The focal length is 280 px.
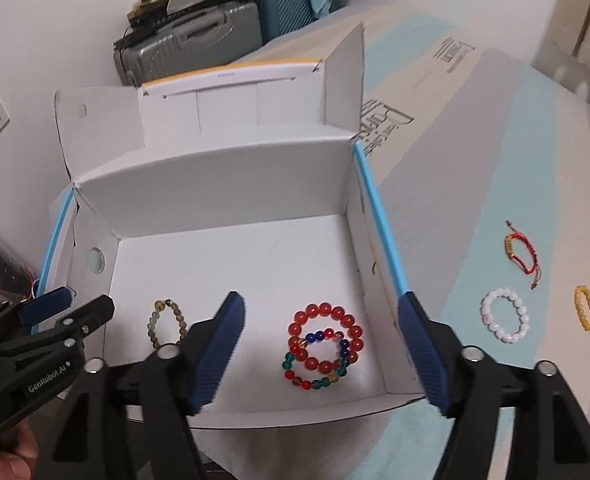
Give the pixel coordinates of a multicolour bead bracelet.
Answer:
(317,367)

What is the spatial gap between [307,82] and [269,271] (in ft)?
1.072

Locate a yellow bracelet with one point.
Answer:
[585, 307]

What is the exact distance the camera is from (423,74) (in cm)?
57.5

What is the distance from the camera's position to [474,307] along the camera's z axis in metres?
0.271

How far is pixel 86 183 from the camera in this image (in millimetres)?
259

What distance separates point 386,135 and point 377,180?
0.117m

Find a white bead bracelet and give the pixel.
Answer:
(506, 315)

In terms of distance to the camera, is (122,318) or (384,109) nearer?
(122,318)

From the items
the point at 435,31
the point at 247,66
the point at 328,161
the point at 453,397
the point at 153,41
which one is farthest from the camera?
the point at 435,31

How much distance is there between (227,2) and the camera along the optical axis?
2.165 feet

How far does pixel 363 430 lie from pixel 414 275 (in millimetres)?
183

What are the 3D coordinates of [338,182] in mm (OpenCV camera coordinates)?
(48, -64, 305)

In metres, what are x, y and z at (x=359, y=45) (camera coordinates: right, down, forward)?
(0.057, -0.186, 0.215)

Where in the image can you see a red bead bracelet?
(324, 335)

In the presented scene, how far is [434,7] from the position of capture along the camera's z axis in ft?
2.290

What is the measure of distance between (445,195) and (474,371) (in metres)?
0.360

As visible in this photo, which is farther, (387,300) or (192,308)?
(192,308)

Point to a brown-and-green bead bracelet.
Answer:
[167, 324]

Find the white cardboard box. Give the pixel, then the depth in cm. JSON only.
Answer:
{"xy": [226, 185], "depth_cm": 29.6}

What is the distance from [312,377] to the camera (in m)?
0.252

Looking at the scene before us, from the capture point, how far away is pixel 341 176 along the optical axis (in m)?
0.296

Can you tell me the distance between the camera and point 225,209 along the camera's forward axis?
0.327m
